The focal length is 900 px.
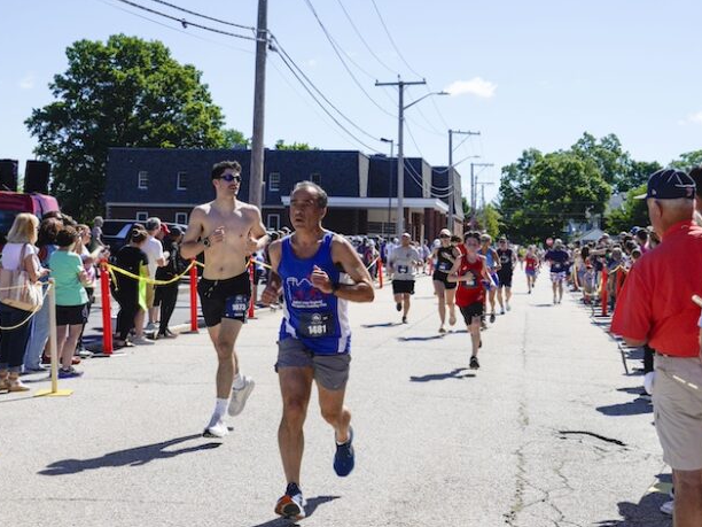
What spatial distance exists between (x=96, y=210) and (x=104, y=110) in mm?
7844

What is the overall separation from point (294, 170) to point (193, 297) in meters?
50.1

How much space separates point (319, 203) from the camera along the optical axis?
207 inches

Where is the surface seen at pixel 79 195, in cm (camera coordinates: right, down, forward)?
(-2062, -514, 6816)

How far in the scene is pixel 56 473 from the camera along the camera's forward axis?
5977 millimetres

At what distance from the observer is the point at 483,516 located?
5147 mm

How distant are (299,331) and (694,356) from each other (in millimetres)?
2216

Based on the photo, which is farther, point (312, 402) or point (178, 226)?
point (178, 226)

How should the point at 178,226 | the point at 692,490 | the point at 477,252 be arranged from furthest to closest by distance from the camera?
the point at 178,226 > the point at 477,252 > the point at 692,490

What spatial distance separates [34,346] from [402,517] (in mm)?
6879

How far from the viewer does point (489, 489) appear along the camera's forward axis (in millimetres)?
5717

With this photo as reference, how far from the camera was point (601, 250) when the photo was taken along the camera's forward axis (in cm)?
2571

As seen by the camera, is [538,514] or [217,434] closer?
[538,514]

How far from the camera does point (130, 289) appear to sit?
13.2 m

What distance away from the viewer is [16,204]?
16712 mm

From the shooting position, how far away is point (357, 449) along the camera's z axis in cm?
683

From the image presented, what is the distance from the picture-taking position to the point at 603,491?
18.9ft

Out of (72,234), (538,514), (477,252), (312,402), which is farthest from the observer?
(477,252)

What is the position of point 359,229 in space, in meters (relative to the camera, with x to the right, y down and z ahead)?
(0.61, -2.44, 63.65)

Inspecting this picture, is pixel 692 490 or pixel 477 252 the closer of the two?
pixel 692 490

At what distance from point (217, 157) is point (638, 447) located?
5928 centimetres

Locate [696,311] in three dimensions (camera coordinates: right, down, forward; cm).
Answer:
(161, 22, 417)

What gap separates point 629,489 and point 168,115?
67.5 meters
